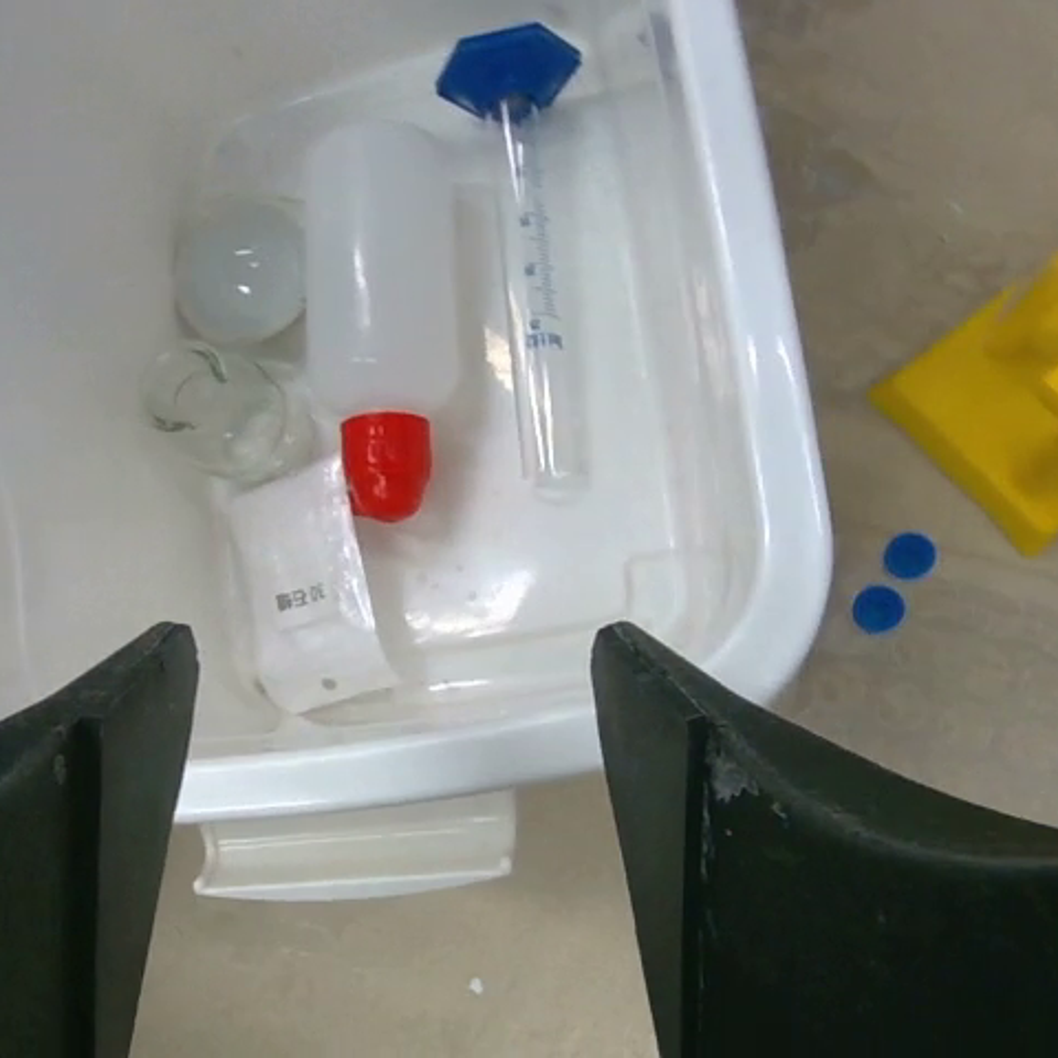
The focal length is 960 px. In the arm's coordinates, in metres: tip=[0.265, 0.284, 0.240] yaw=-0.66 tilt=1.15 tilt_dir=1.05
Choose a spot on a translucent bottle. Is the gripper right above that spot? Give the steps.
Translucent bottle: pixel (382, 203)
Where the gripper would land: (583, 713)
Gap right in the picture ≈ -0.058 m
Gap up in the picture ≈ 0.189 m
Picture right, in the arm's axes = (cos(yaw), sin(yaw)) = (cos(-0.66), sin(-0.66)) = (0.790, -0.613)
Picture up, in the arm's axes = (-sin(yaw), cos(yaw)) = (0.613, 0.790)
Move = gap right × picture right + gap up × picture up = -0.058 × (0.790, -0.613) + 0.189 × (0.613, 0.790) = (0.070, 0.185) m
Target = tip + move = (0.265, 0.284) + (0.070, 0.185) = (0.335, 0.469) m
Length of the move = √(0.070² + 0.185²) = 0.198 m
Lined up (within 0.02 m)? 0.198 ≥ 0.02, so no
